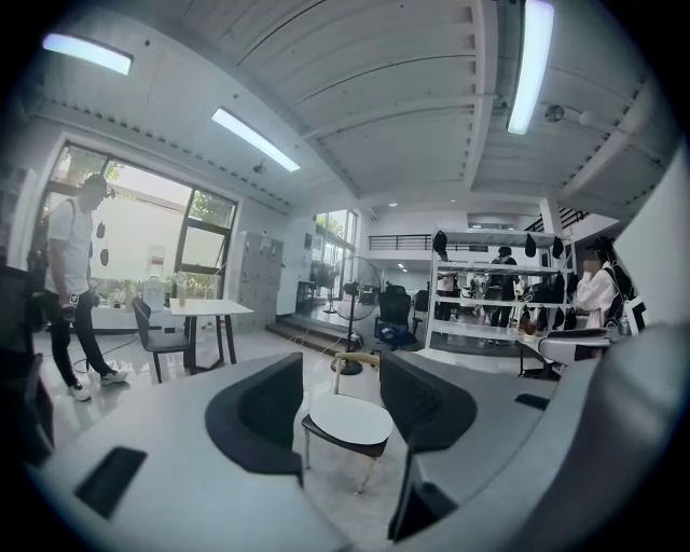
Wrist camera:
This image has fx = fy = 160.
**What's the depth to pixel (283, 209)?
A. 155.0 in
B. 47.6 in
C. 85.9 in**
A

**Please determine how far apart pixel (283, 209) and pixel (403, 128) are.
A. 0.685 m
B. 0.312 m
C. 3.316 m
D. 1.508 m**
C

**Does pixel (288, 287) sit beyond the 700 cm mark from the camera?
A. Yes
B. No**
B

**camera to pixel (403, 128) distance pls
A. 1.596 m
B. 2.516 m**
A

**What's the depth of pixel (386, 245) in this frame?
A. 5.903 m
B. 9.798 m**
B

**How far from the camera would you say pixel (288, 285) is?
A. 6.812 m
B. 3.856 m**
B

